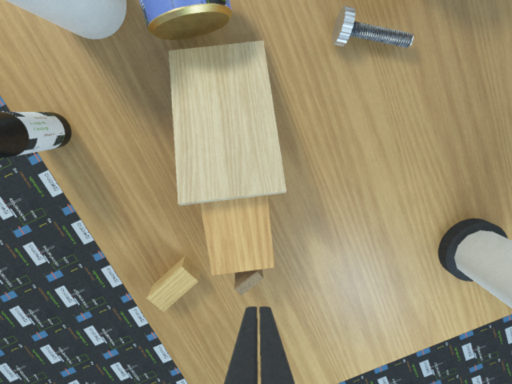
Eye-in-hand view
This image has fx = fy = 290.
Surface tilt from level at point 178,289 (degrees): 0 degrees
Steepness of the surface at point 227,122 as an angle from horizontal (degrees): 29 degrees
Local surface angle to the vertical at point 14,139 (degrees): 18 degrees
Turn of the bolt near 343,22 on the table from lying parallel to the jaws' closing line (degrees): 11 degrees
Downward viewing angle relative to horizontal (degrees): 75 degrees
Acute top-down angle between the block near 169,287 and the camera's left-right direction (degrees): 43 degrees
